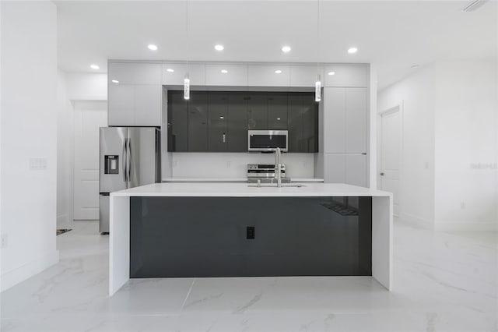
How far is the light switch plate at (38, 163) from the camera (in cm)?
254.1
